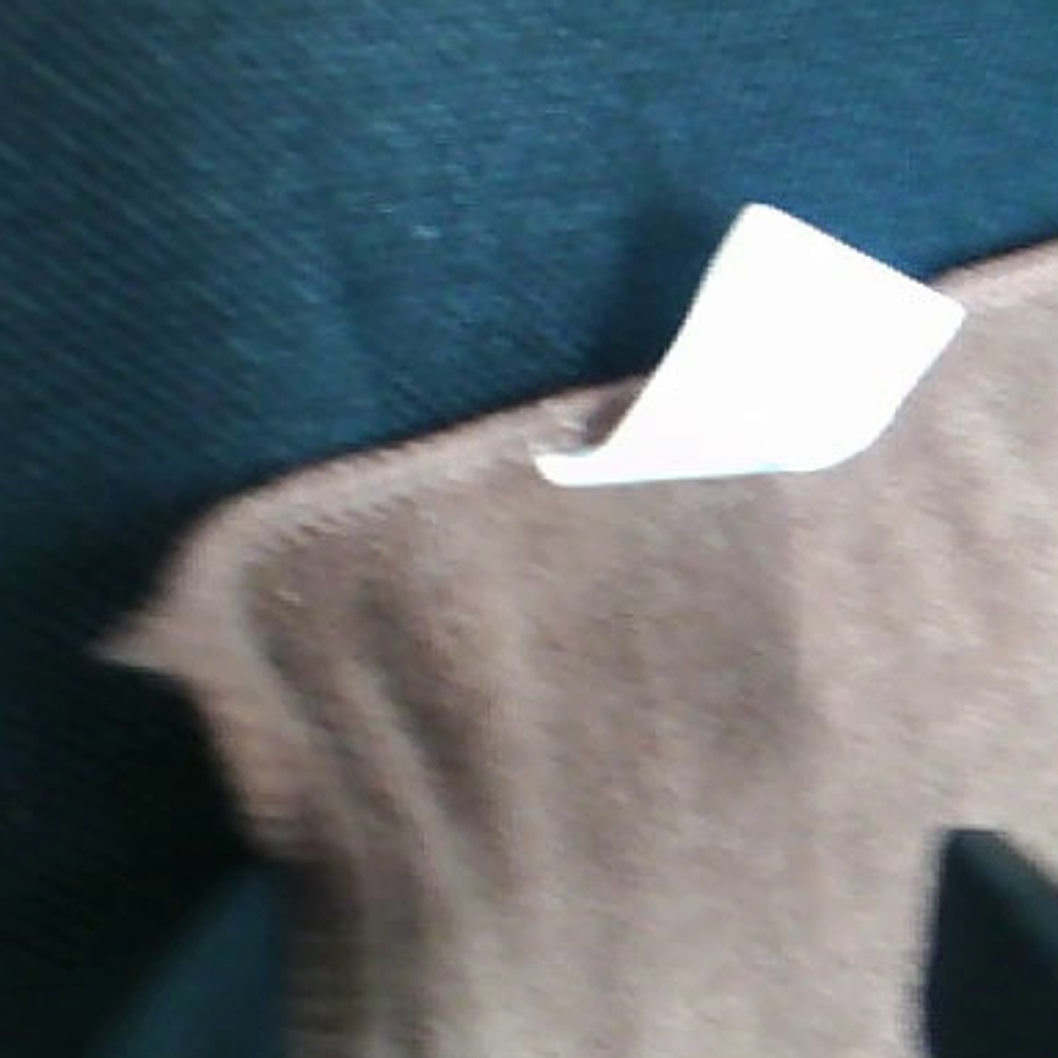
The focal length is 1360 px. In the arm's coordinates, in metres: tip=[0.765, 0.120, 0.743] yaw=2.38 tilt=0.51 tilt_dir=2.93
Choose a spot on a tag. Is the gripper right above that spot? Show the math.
Tag: at (764, 359)
Going straight down, the gripper lands at: (565, 901)
Gap right in the image: about 0.017 m
Gap up in the image: about 0.051 m
Image right, in the arm's axes = (cos(yaw), sin(yaw)) = (cos(2.38), sin(2.38)) = (-0.724, 0.690)
Image up, in the arm's axes = (-sin(yaw), cos(yaw)) = (-0.690, -0.724)
Move = gap right * image right + gap up * image up = 0.017 * (-0.724, 0.690) + 0.051 * (-0.690, -0.724) = (-0.047, -0.025) m
Target = tip + move = (0.765, 0.120) + (-0.047, -0.025) = (0.718, 0.095) m
Length of the move = sqrt((-0.047)^2 + (-0.025)^2) = 0.053 m
Lined up (within 0.02 m)? 0.053 >= 0.02, so no
